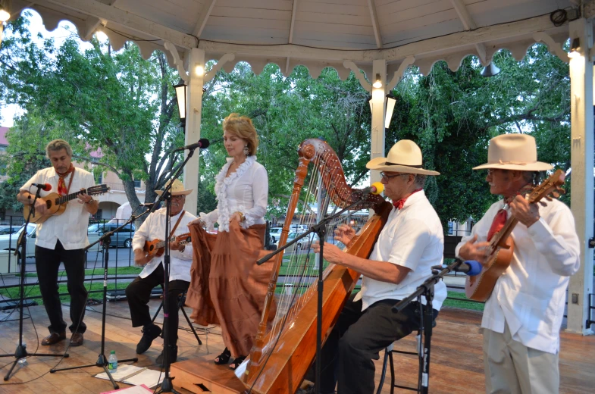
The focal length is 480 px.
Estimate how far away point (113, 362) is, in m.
3.629
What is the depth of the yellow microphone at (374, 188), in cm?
274.2
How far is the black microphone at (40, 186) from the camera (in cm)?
380.1
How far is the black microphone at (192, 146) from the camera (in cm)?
319.0
